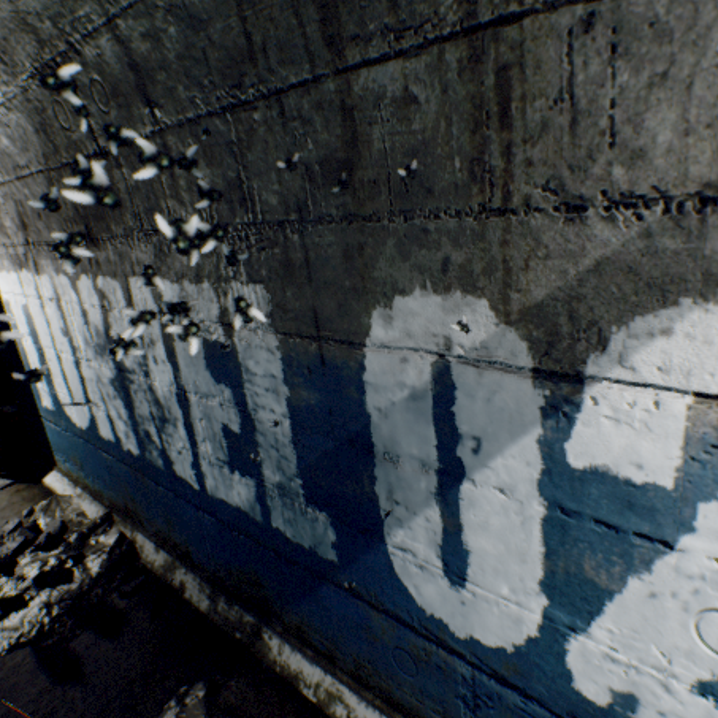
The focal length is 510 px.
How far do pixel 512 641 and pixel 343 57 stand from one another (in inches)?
60.6

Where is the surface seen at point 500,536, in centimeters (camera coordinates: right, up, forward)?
(37, -46, 128)

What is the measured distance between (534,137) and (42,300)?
325 centimetres

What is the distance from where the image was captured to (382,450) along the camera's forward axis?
1.50m

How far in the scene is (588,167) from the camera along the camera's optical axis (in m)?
0.89

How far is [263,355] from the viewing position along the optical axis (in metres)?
1.78

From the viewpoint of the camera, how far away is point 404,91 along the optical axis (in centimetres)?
109

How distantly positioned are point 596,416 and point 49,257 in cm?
300

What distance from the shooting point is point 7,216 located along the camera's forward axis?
3.22m

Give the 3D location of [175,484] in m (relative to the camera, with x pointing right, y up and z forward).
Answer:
(-0.94, -0.65, 2.69)

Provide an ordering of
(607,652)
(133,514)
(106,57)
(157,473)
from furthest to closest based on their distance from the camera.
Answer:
(133,514), (157,473), (106,57), (607,652)

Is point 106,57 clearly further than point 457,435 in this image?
Yes

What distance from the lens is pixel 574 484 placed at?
42.9 inches

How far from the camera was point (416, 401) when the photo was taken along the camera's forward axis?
4.42 ft

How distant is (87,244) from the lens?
2527 millimetres

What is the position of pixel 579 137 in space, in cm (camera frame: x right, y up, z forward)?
(40, 40, 88)

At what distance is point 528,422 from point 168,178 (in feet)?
4.91

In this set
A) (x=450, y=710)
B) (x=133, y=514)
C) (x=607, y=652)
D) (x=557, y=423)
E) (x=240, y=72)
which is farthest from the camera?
(x=133, y=514)

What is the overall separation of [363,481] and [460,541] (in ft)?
1.19

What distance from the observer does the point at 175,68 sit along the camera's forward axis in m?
1.57

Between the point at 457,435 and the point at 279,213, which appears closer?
the point at 457,435

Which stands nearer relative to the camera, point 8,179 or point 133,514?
point 8,179

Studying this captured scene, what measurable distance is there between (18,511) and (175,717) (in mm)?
2655
